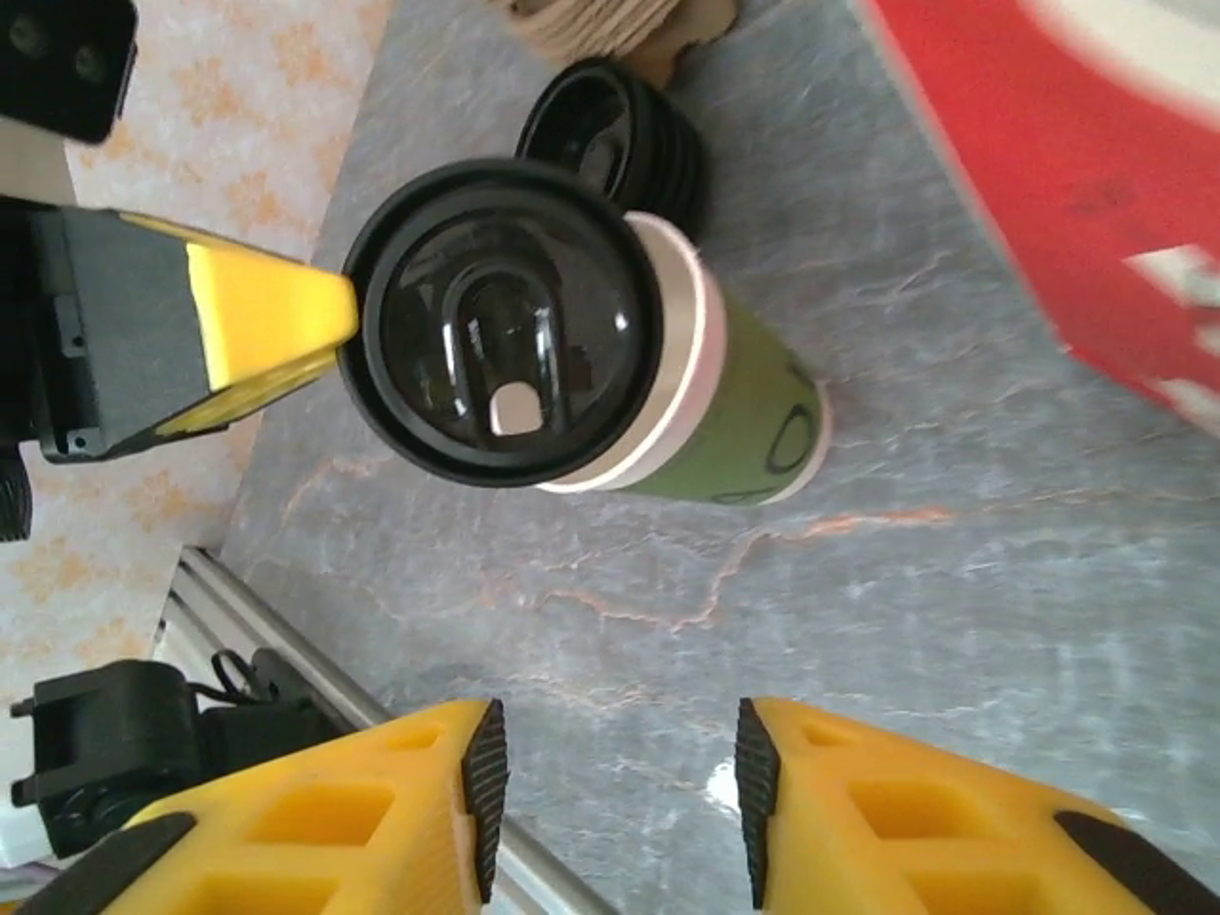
Q: Is the black lid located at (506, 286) less than 3.3 cm wide from edge to edge? (Y/N)
A: N
Q: Relative to the black lid, tell me if the cup is right or left in the image.
A: right
Q: Within the camera frame, is the black lid situated up or down from the cup?
A: up
